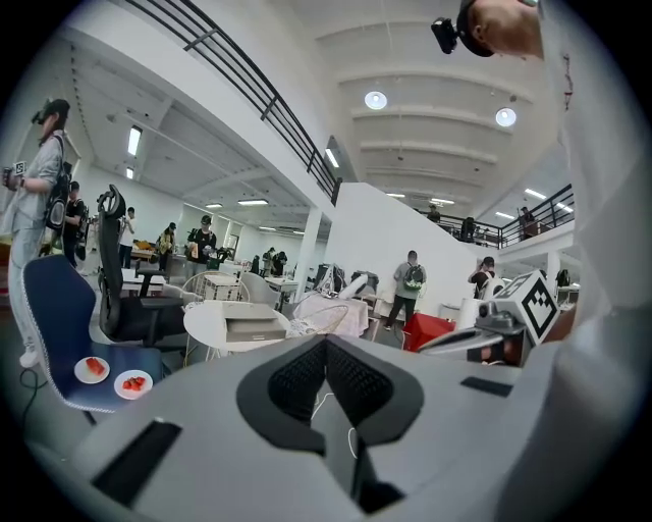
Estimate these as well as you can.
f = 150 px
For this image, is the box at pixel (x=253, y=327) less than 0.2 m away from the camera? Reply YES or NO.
NO

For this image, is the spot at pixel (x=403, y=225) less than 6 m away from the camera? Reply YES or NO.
YES

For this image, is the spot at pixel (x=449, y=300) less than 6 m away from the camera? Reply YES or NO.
YES

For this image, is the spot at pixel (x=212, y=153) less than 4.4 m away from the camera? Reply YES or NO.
YES

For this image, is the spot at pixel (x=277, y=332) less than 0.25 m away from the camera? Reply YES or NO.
NO

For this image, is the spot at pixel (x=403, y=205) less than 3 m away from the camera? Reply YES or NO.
NO

